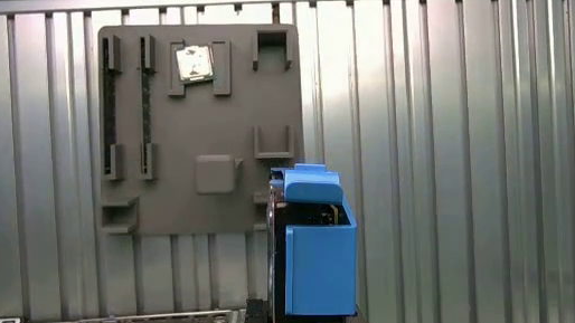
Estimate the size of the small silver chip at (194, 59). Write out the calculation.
Actual span ≈ 3.6 cm
Edges: (193, 45), (196, 80)
Apparent span = sqrt((196 - 193)^2 + (80 - 45)^2) = 35 px
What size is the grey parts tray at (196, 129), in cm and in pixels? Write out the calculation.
Actual span ≈ 21.6 cm
Edges: (199, 26), (202, 233)
Apparent span = sqrt((202 - 199)^2 + (233 - 26)^2) = 207 px
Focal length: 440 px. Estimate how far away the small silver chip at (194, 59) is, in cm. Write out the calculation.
Distance = focal length * actual span / apparent span = 440 * 3.6 / 35 = 45.3 cm
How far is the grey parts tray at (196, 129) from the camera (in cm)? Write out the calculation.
Distance = focal length * actual span / apparent span = 440 * 21.6 / 207 = 45.9 cm
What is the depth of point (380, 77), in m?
0.48
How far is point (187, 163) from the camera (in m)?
0.46
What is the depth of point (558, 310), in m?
0.48
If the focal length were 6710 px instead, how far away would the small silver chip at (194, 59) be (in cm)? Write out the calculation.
Distance = focal length * actual span / apparent span = 6710 * 3.6 / 35 = 690.2 cm
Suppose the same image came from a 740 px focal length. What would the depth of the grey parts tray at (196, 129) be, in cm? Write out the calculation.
Distance = focal length * actual span / apparent span = 740 * 21.6 / 207 = 77.2 cm
